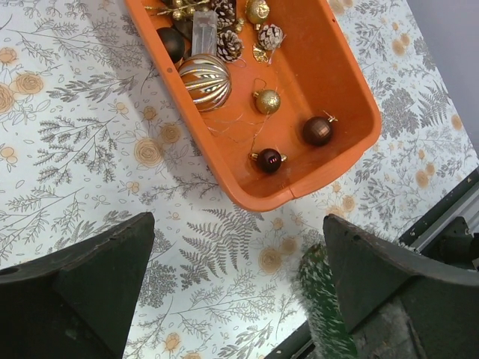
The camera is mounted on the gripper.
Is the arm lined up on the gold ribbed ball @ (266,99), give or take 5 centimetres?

no

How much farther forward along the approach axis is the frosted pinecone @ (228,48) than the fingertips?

approximately 34.3 centimetres

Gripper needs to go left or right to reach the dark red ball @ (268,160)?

right

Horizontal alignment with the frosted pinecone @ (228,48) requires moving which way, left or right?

left

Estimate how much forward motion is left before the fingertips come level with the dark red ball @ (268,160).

approximately 22.0 centimetres

